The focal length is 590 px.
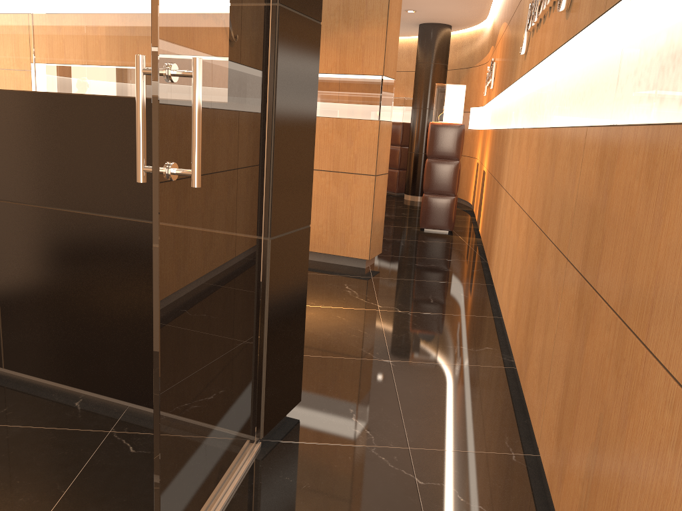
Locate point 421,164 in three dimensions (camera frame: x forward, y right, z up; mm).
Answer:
(11432, 1566, 1760)

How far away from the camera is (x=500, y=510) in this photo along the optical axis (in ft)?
7.38

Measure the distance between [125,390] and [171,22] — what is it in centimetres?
189

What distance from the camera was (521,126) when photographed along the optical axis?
14.5 feet

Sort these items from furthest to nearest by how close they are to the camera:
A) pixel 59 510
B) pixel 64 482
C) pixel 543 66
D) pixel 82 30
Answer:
pixel 543 66 > pixel 82 30 > pixel 64 482 > pixel 59 510

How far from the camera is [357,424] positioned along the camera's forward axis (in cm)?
283

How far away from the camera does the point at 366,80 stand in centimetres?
551

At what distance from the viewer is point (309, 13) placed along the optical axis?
2.40m

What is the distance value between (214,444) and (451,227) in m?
6.55

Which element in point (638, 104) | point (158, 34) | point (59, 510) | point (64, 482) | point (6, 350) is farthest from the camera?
point (6, 350)

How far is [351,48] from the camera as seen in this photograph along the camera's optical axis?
550 cm

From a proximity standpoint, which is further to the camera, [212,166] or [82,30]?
[82,30]

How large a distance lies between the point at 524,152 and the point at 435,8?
21.2 feet

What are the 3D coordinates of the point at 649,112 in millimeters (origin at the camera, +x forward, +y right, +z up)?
(1550, 808, 375)

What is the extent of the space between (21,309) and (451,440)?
2.18m

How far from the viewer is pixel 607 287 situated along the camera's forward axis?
1741 mm

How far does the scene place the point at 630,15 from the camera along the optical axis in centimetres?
182

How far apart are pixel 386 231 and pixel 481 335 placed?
402cm

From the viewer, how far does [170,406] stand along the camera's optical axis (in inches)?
65.2

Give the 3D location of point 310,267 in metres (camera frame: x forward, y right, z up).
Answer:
(5.82, -0.30, -0.11)

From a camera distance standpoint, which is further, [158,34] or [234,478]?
[234,478]

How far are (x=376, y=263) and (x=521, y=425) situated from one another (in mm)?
3375

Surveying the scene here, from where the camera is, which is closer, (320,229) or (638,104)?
(638,104)
